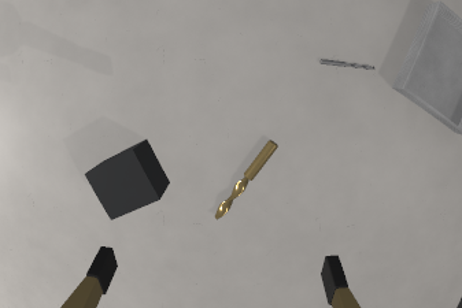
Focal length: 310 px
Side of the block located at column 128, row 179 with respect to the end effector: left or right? Left, I think.
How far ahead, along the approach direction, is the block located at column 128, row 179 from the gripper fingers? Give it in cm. Around 11.8 centimetres to go.
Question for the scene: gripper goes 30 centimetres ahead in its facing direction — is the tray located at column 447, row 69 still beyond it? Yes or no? No.
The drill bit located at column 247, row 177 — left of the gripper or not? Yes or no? No.
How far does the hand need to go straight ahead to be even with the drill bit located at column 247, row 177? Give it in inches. 6.0 inches or so.
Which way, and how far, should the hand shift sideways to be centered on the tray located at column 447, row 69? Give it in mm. 233 millimetres to the right or so.
